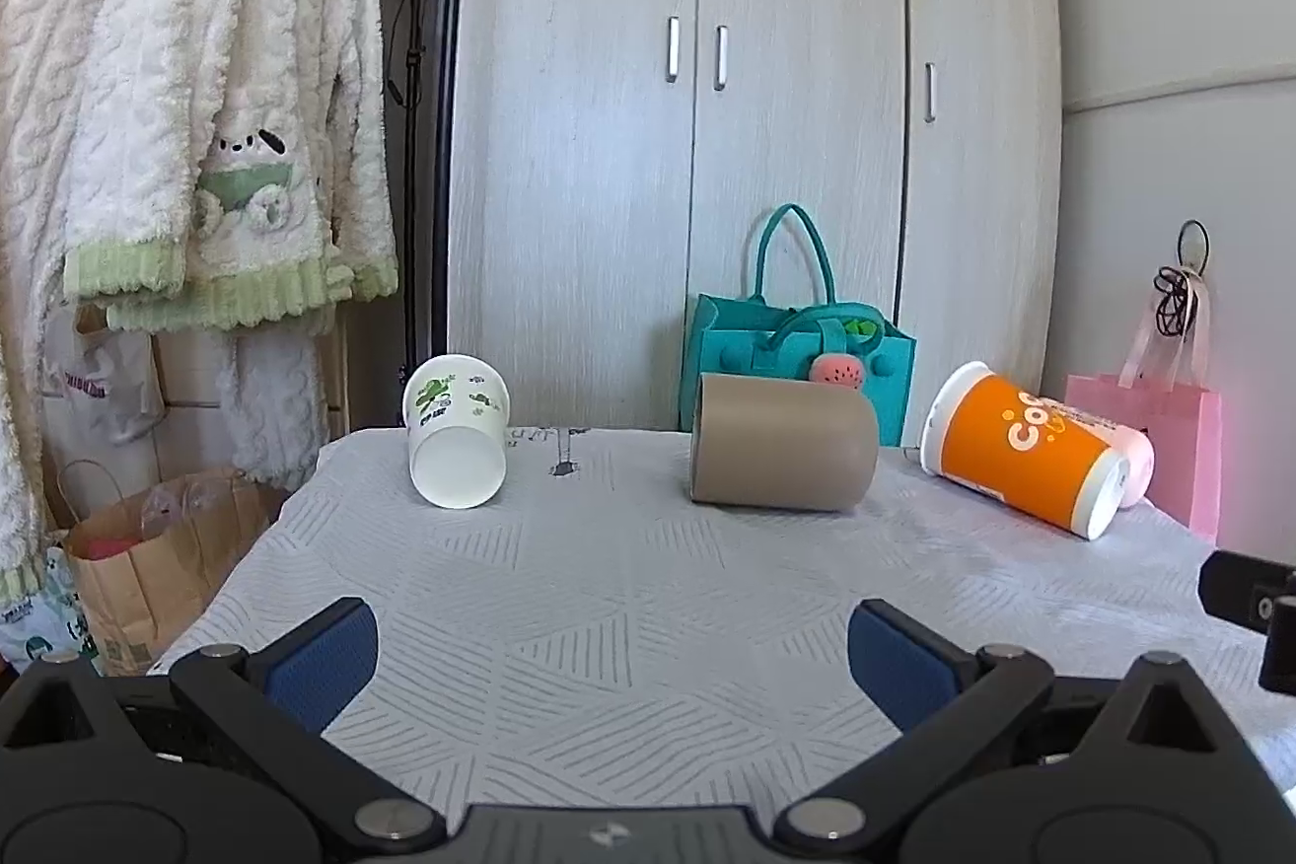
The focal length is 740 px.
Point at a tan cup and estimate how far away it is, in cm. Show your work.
Location: (784, 445)
Endpoints: (781, 508), (790, 380)
Span in the image = sqrt((790 - 781)^2 + (508 - 380)^2) = 128 px
True span ≈ 7.4 cm
Distance = focal length * true span / span in the image = 740 * 7.4 / 128 = 42.8 cm
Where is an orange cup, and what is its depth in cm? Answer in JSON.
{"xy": [998, 441], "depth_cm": 43.2}
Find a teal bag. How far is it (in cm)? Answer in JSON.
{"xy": [746, 338], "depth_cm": 88.0}
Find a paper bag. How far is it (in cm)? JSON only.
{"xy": [143, 597], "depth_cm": 80.3}
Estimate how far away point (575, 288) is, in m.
1.033
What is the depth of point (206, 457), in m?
1.152
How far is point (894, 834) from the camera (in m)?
0.058
